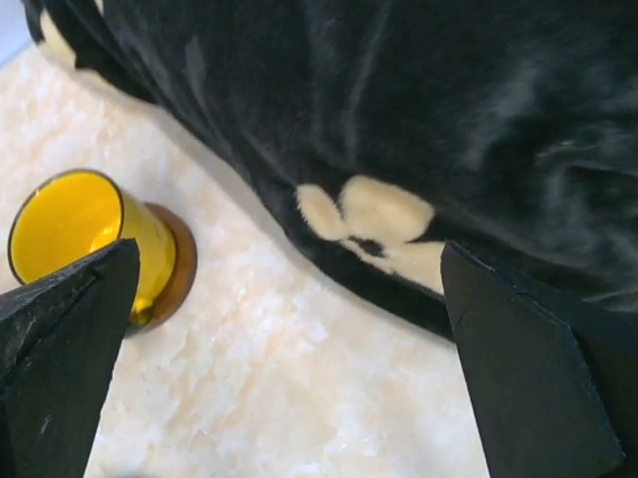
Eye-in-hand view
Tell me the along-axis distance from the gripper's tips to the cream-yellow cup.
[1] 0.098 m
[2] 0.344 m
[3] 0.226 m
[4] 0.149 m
4
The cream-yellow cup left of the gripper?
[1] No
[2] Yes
2
